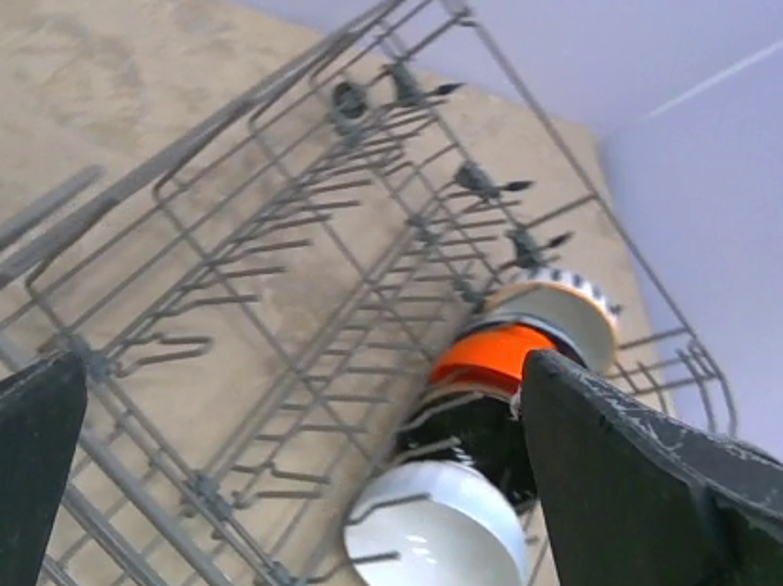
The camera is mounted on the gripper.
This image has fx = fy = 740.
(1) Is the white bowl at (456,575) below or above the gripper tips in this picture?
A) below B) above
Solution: A)
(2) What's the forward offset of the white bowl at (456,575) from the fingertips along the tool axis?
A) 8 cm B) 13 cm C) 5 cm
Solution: A)
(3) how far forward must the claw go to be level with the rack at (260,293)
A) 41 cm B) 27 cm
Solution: B)
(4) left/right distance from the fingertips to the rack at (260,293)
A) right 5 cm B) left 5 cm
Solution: B)
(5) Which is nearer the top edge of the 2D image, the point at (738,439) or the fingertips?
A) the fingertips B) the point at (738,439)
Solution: A)
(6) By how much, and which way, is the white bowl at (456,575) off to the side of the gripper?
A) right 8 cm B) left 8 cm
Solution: A)
